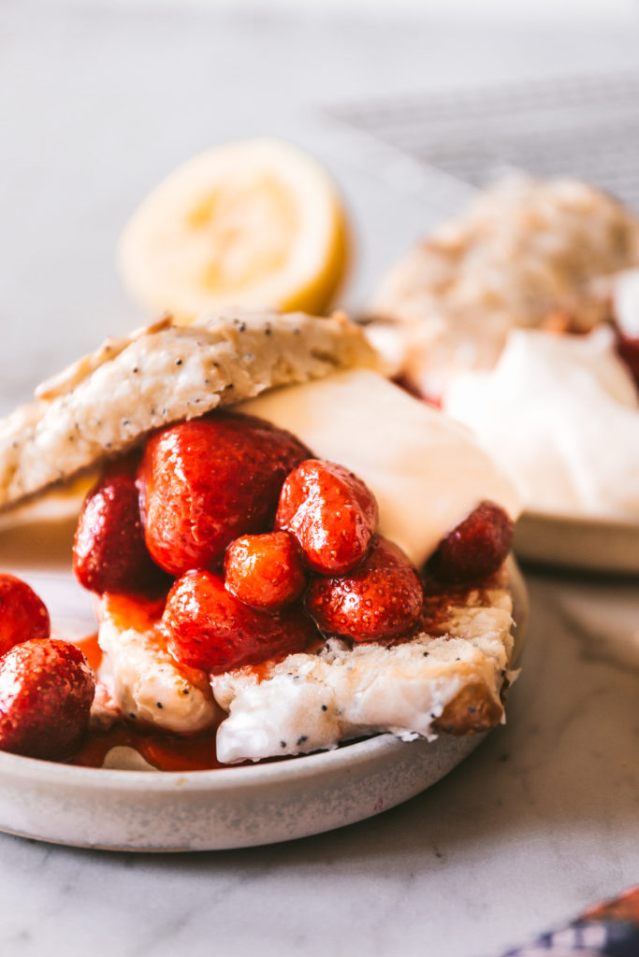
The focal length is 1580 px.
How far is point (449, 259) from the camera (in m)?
0.418
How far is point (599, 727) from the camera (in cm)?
30.5
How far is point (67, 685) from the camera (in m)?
0.264
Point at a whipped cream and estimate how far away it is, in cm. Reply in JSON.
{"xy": [393, 453], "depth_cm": 29.5}
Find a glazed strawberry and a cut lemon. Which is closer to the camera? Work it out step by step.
Glazed strawberry: pixel (211, 487), depth ≈ 27.6 cm
Cut lemon: pixel (237, 234), depth ≈ 47.3 cm
Depths: 27.6 < 47.3
Answer: glazed strawberry
